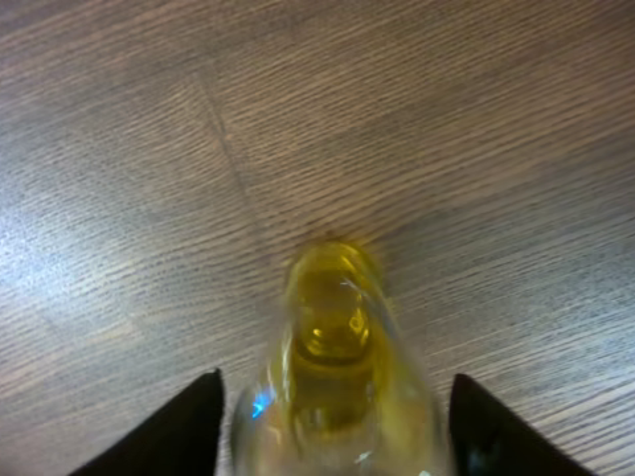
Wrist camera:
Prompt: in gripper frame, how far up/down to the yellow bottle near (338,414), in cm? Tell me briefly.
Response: Move 8.2 cm down.

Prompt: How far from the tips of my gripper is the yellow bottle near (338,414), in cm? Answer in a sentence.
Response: The Euclidean distance from the gripper fingertips to the yellow bottle near (338,414) is 10.9 cm.

